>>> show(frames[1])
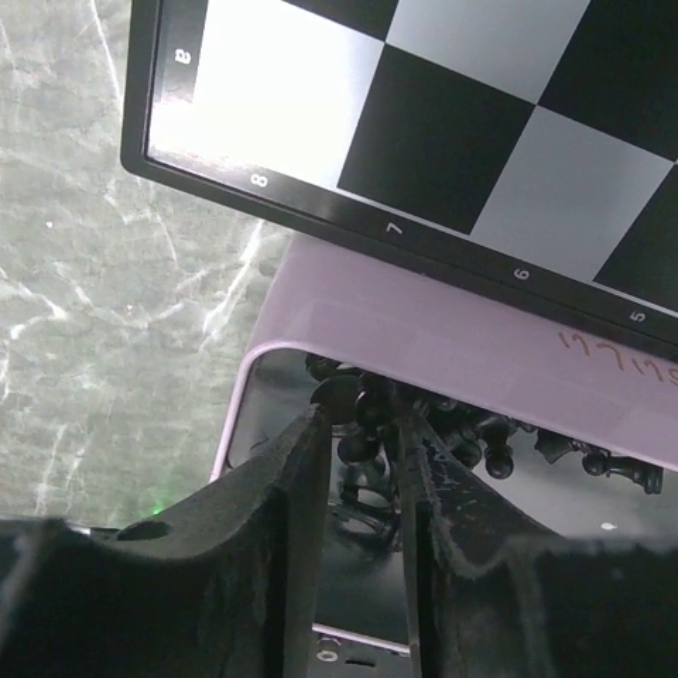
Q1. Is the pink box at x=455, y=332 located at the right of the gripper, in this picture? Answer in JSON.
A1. {"value": true}

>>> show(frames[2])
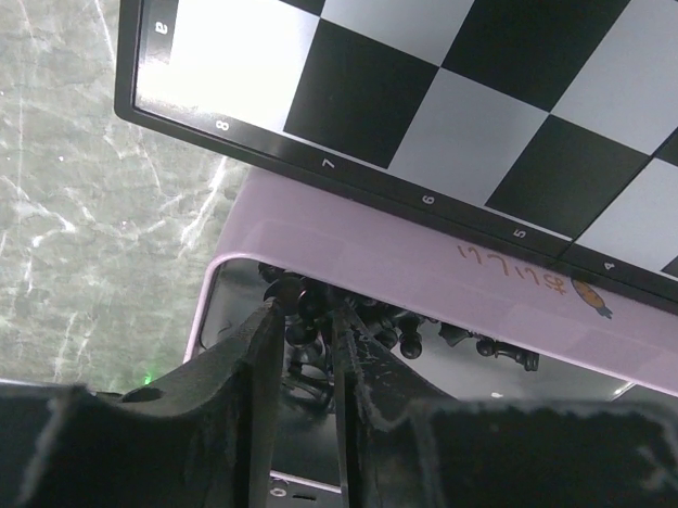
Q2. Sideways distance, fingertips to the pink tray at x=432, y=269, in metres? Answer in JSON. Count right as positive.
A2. {"right_m": 0.036}

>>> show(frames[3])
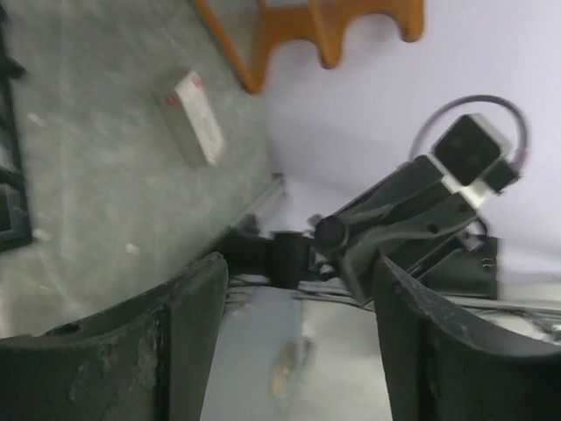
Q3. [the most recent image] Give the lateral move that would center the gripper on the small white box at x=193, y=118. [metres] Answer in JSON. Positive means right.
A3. {"right_m": -0.145}

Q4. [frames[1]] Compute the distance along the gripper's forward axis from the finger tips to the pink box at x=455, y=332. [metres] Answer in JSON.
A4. {"value_m": 0.007}

